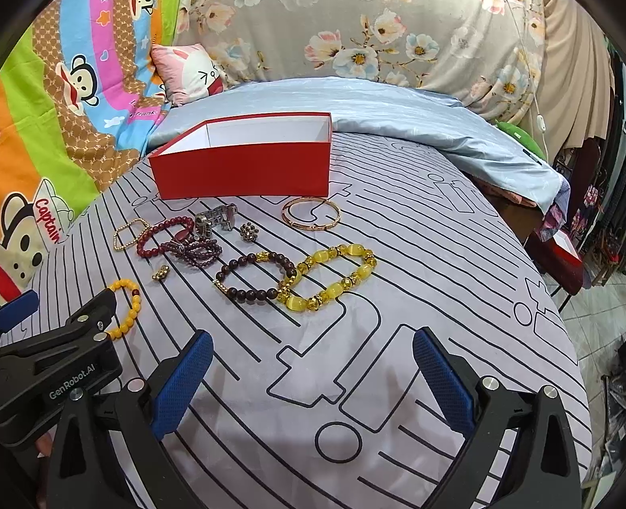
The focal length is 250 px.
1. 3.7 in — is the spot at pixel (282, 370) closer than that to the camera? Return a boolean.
False
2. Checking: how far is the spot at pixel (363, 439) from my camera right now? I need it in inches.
Roughly 4.2 in from the viewpoint.
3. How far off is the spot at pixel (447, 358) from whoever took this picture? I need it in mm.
80 mm, roughly.
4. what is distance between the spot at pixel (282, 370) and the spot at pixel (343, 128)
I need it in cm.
Just about 48.1 cm.
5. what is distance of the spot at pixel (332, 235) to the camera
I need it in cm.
Roughly 23.6 cm from the viewpoint.
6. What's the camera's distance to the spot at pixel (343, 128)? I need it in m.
Approximately 0.474 m.
